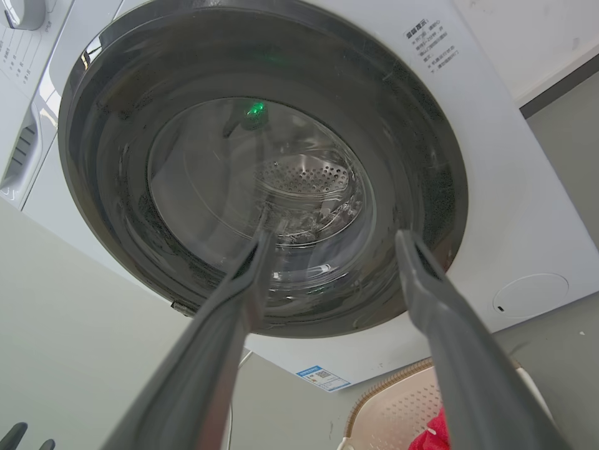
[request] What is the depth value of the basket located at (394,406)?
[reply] 51.6 cm
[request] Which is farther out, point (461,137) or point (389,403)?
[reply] point (389,403)
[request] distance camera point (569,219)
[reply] 36.0 cm
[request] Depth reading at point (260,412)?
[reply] 96.9 cm
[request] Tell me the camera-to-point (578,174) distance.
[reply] 59.3 cm
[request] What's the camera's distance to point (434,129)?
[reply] 27.3 cm
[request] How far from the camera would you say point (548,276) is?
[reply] 42.5 cm
